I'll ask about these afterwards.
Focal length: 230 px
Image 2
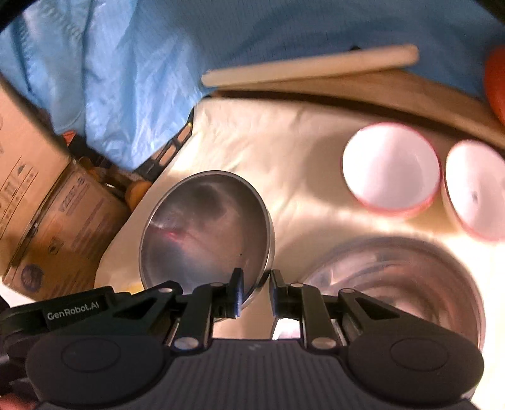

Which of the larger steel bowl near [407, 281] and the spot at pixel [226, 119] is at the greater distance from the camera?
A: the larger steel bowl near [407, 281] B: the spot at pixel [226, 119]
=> B
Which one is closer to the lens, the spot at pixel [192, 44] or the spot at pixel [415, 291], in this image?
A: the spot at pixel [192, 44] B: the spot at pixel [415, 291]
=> B
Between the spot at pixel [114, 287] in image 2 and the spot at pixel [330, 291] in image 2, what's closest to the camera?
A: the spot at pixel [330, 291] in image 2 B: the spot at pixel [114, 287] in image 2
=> A
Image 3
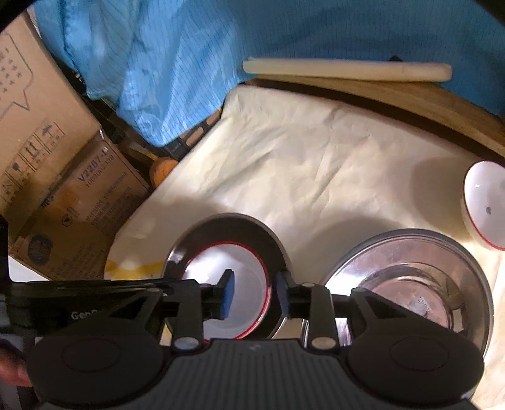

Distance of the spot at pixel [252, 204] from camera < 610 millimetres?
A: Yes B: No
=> A
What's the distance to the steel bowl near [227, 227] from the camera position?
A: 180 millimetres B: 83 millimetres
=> A
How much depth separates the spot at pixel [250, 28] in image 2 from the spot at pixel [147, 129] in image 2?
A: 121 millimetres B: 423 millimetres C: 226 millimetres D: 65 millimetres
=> D
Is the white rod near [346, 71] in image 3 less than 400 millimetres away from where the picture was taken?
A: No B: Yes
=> B
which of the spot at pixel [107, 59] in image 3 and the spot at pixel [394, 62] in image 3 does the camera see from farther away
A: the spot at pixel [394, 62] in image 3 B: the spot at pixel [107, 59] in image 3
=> A
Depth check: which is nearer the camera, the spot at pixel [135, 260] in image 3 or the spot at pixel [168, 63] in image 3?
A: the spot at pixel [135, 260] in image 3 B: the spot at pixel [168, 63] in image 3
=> B
